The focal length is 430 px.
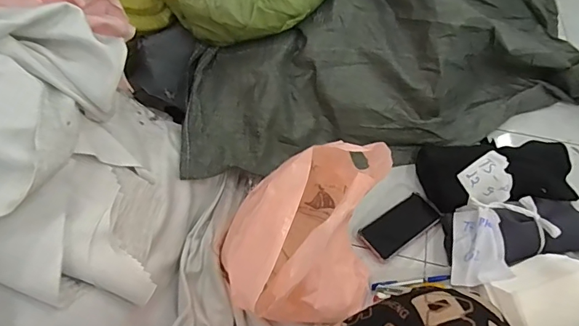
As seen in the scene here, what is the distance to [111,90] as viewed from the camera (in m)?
0.613

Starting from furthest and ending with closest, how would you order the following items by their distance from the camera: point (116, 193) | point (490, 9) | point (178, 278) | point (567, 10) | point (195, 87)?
point (567, 10)
point (490, 9)
point (195, 87)
point (178, 278)
point (116, 193)

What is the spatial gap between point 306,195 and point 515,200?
0.417 m

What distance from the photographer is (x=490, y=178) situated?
0.846 metres

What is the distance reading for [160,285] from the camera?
27.73 inches

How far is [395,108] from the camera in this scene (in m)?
0.921

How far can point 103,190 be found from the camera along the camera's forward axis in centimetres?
63.9

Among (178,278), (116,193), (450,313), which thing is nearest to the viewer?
(450,313)

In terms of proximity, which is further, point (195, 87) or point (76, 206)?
point (195, 87)

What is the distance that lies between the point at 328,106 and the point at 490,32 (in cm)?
40.0

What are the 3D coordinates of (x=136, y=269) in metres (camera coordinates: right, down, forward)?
(-0.210, 0.146, 0.621)

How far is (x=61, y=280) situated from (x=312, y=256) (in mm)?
315

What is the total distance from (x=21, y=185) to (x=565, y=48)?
1.300m

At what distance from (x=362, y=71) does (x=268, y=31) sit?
218 millimetres

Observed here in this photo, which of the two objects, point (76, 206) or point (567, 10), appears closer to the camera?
point (76, 206)

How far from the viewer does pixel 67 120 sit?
1.854 ft

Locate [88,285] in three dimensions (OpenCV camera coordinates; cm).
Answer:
(-26.2, 15.8, 59.2)

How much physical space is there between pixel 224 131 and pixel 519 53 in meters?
0.711

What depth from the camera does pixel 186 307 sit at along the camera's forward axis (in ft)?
2.278

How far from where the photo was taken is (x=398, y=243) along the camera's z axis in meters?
0.824

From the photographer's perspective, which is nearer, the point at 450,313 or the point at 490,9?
the point at 450,313

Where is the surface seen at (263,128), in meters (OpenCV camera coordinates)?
(-0.050, -0.068, 0.845)

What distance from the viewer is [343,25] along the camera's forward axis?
0.894 m
